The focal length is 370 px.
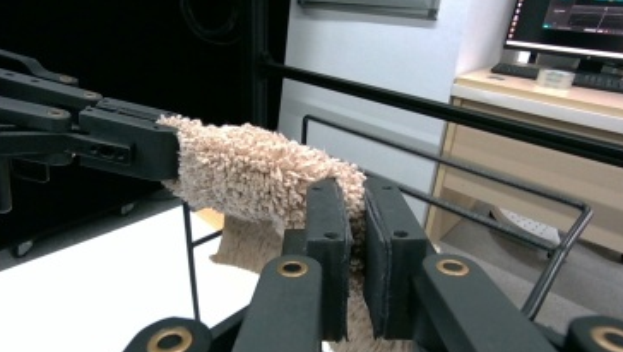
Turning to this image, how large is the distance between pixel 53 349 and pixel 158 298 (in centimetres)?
11.2

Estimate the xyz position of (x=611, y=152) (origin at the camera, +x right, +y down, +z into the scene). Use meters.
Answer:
(0.629, -0.048, 0.766)

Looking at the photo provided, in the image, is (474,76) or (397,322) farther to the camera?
(474,76)

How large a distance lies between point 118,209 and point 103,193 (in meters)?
0.132

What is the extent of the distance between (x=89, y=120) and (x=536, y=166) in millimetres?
1339

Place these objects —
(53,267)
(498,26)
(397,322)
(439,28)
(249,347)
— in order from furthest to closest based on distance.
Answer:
(498,26) → (439,28) → (53,267) → (397,322) → (249,347)

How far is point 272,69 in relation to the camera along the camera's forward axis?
144.3cm

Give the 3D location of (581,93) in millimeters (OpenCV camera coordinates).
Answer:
(832, -256, 1134)

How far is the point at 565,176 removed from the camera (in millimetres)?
1152

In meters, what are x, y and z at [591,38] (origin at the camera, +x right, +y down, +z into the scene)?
(0.993, -0.489, 1.308)

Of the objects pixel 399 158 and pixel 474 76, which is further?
pixel 399 158

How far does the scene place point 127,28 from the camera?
4.158ft

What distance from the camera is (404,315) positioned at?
8.0 cm

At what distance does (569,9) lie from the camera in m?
1.329

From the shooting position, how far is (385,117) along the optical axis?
149.0 cm

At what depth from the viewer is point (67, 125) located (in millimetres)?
145

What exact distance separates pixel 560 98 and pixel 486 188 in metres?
0.388

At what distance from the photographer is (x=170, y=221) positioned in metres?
0.614

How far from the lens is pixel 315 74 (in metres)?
1.319

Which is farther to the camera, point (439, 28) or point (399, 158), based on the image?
point (399, 158)

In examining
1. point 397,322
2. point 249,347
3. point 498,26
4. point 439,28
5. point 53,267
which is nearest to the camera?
point 249,347

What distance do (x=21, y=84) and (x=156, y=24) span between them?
1.336 m

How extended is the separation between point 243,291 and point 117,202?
4.551 ft
